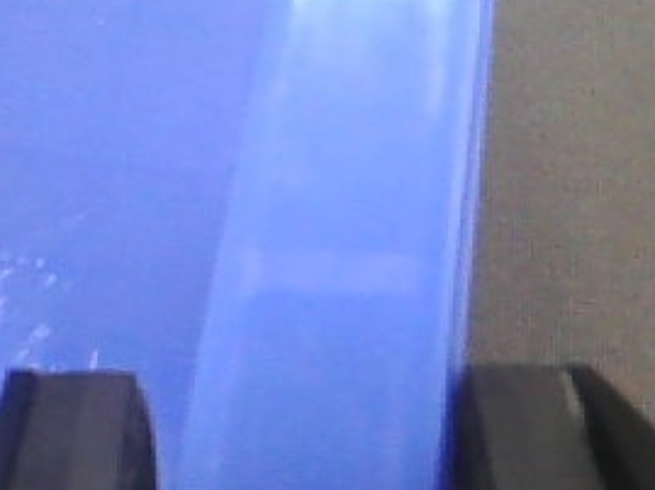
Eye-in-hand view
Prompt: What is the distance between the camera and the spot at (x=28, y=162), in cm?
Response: 30.0 cm

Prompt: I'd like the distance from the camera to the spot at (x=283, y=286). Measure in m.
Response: 0.105 m

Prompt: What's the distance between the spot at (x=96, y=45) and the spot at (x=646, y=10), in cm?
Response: 41.4 cm

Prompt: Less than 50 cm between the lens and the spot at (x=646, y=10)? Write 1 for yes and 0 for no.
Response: 0

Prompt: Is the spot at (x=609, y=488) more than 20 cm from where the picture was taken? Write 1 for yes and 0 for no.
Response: 0

